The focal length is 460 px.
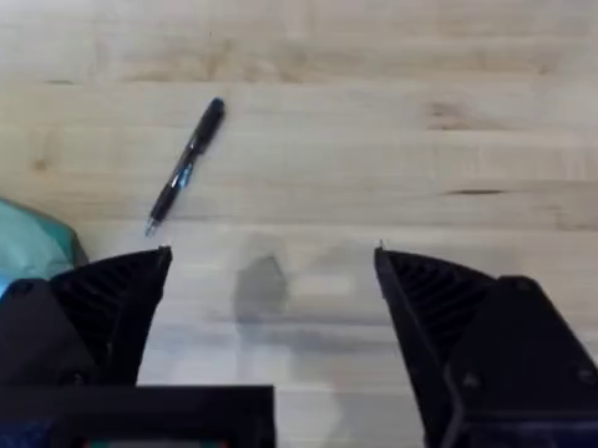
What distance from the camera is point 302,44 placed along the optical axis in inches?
17.22

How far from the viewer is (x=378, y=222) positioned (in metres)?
0.417

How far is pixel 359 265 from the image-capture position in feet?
1.352

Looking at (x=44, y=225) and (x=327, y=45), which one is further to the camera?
(x=327, y=45)

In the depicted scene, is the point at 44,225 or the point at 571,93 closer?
the point at 44,225

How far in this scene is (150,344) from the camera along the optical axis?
403 mm

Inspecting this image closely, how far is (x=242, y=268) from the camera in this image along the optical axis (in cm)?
41.1

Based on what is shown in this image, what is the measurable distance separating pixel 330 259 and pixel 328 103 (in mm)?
146

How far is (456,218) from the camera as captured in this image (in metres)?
0.418

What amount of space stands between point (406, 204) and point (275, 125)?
0.141 metres

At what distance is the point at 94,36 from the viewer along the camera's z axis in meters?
0.437

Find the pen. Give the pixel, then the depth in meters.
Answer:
[186, 164], 0.417 meters

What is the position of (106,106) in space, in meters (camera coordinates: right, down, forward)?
(-0.186, -0.114, 0.428)

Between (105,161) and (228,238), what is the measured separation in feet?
0.460

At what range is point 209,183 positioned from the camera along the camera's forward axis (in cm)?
42.0

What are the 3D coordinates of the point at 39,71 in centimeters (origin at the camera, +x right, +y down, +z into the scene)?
(-25.6, -15.1, 43.1)

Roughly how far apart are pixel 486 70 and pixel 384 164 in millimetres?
132
